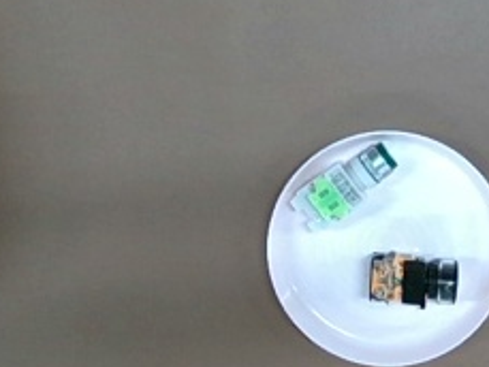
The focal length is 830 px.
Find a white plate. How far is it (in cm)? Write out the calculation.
Location: (434, 208)
Edges: (387, 131), (387, 365)
Size in pixels = 365 - 131 = 234 px
True size ~ 18.4 cm
Depth = focal length * true size / size in pixels = 830 * 18.4 / 234 = 65.3 cm
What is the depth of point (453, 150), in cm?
63.9
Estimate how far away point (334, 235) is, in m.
0.650
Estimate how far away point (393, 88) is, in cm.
63.5
